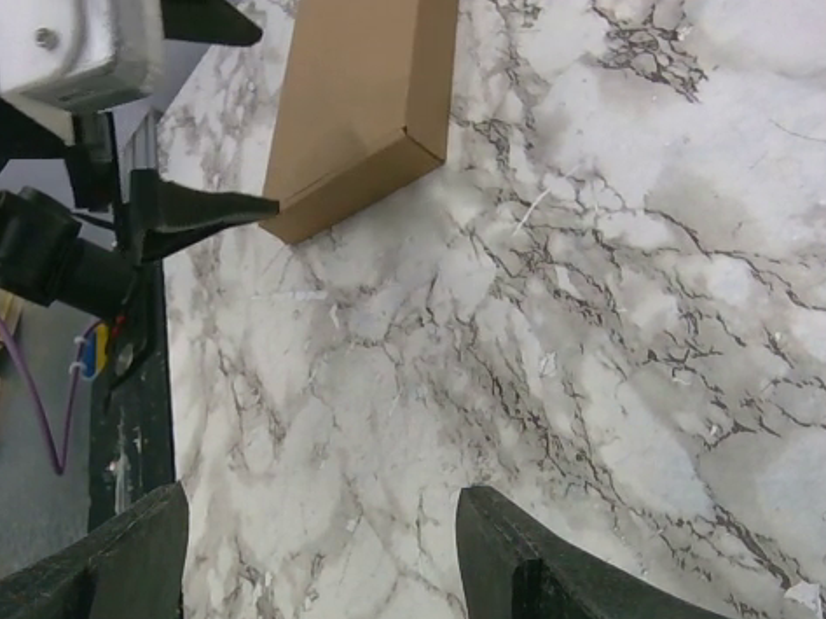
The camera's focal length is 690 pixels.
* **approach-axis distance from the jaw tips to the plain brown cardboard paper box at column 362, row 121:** 0.29 m.
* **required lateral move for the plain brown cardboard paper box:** Right.
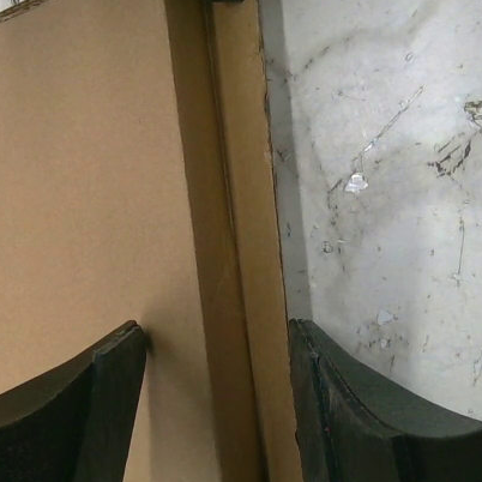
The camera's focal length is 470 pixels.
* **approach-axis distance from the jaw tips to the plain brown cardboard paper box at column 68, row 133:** 0.05 m.
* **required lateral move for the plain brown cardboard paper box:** Left.
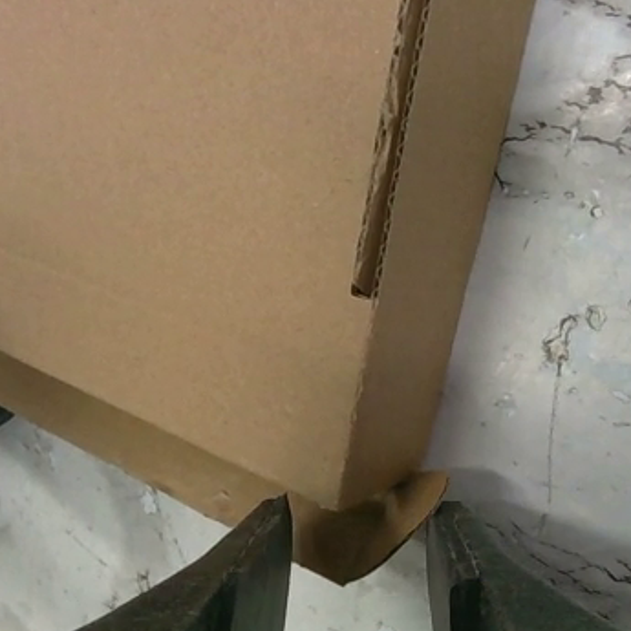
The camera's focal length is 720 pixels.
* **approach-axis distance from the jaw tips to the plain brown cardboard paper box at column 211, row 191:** 0.03 m.
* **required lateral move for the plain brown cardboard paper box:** Left.
